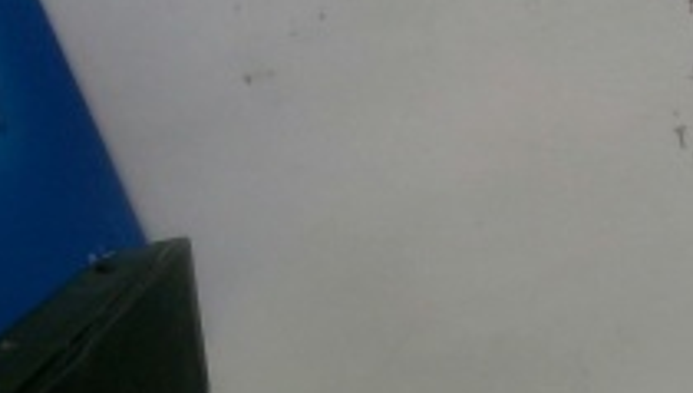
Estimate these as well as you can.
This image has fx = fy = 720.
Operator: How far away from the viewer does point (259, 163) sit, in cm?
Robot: 25.0 cm or so.
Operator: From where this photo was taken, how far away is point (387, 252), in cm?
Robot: The camera is 25.0 cm from point (387, 252).
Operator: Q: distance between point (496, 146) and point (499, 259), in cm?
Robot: Approximately 3.9 cm.
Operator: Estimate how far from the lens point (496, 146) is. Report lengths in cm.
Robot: Looks like 23.7 cm.
